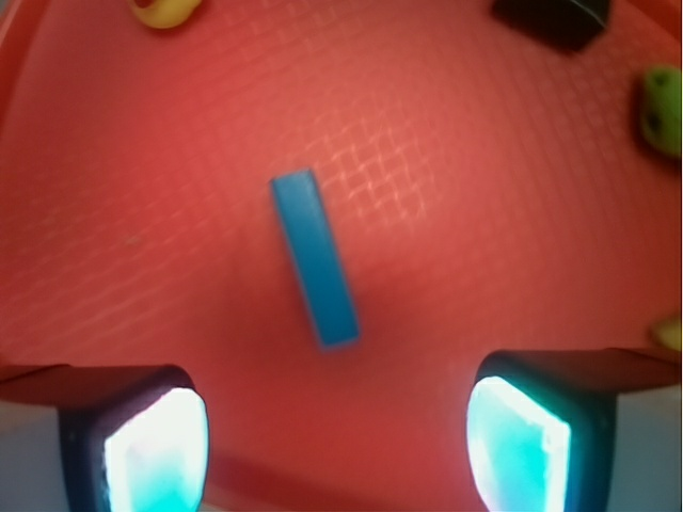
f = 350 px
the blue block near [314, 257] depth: 13.4 centimeters
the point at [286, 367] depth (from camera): 16.0 centimeters
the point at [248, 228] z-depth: 15.5 centimeters
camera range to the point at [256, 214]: 15.4 centimeters
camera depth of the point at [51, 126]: 14.8 centimeters
